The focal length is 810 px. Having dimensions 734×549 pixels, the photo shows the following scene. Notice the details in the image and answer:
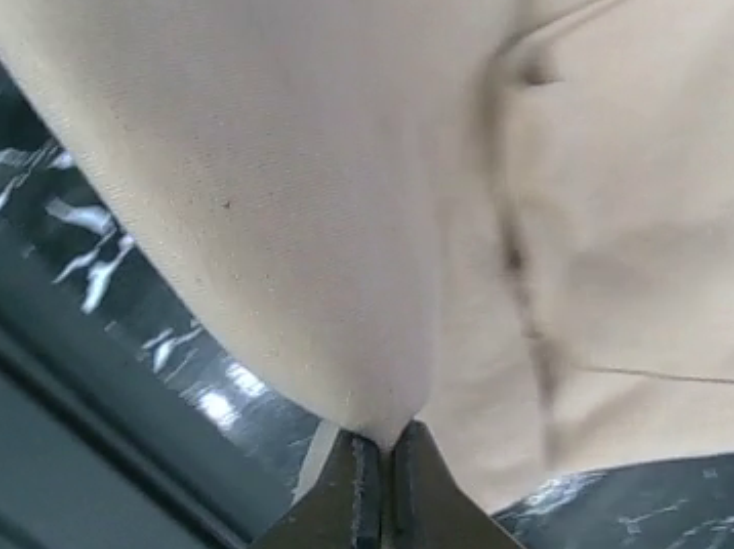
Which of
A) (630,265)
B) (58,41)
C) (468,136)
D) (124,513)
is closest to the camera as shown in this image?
(58,41)

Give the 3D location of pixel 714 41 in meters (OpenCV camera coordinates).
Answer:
(0.119, -0.079, 0.274)

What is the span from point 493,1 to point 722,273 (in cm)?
13.1

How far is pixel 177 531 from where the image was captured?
0.33 m

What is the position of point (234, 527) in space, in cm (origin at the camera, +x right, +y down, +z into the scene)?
(-5.5, 10.6, 33.0)

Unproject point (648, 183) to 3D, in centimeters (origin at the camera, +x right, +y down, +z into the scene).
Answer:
(10.2, -3.3, 28.8)

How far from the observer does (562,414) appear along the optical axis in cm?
30.9

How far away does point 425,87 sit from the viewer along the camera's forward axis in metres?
0.24

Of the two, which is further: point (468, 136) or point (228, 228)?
point (468, 136)

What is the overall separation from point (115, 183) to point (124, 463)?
23.6 centimetres

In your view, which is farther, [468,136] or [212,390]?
[212,390]

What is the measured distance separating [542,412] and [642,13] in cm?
14.6

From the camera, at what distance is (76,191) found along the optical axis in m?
0.30

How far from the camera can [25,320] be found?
1.017ft

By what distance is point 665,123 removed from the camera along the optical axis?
0.28 m

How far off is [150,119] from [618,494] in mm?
279

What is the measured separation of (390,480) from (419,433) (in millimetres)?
22

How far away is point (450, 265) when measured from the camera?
0.944 feet

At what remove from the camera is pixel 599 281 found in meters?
0.30

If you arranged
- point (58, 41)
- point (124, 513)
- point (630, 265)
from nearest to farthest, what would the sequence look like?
point (58, 41)
point (630, 265)
point (124, 513)

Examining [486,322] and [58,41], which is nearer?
[58,41]

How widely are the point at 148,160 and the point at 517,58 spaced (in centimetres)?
18.7

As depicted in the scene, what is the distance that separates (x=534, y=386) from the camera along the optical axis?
0.987 feet
